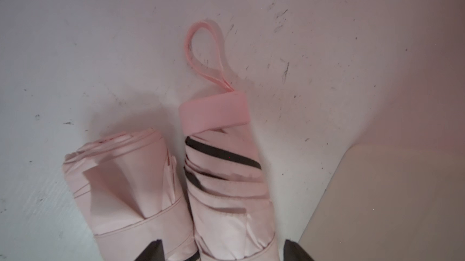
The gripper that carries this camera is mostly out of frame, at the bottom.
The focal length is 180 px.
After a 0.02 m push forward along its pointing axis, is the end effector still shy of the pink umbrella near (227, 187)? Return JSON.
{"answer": true}
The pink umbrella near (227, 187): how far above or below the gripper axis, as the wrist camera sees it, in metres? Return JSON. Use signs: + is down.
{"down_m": -0.009}
